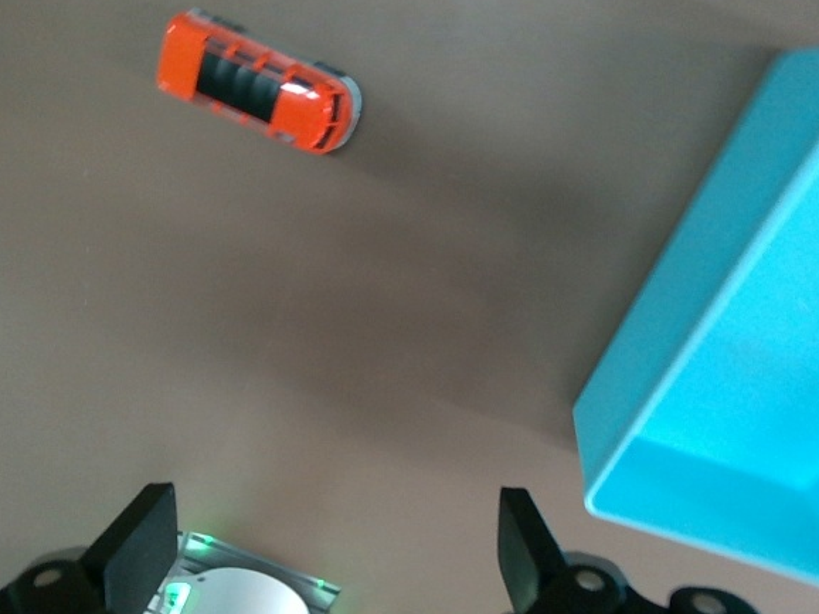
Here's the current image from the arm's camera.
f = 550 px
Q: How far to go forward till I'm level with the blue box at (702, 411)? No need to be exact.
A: 0.27m more.
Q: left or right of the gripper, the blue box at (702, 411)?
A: Right, as far as I can tell.
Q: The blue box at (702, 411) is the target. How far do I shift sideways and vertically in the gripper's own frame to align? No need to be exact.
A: Go 0.28m to the right and 0.06m down.
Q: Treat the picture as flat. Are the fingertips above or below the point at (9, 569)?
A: In the picture, the fingertips are above the point at (9, 569).
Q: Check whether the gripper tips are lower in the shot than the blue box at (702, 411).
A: Yes.
